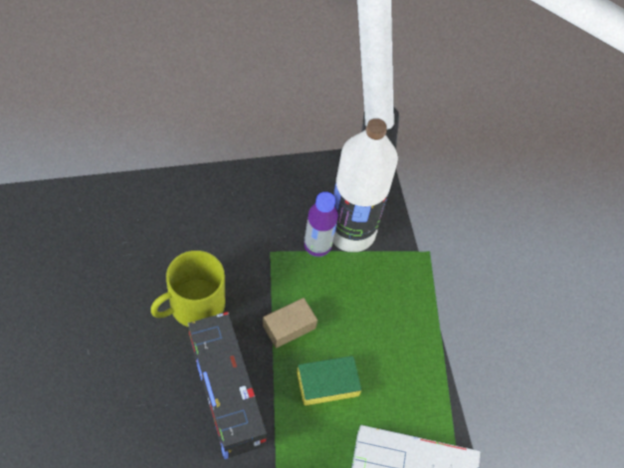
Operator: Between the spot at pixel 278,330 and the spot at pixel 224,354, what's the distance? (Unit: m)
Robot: 0.11 meters
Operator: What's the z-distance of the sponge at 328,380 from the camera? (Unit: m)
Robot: 1.35 meters
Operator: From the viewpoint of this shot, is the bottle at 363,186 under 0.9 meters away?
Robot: No
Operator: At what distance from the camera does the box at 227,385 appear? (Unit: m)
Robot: 1.29 meters
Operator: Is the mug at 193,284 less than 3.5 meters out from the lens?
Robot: Yes
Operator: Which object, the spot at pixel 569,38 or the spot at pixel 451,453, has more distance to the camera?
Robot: The spot at pixel 569,38
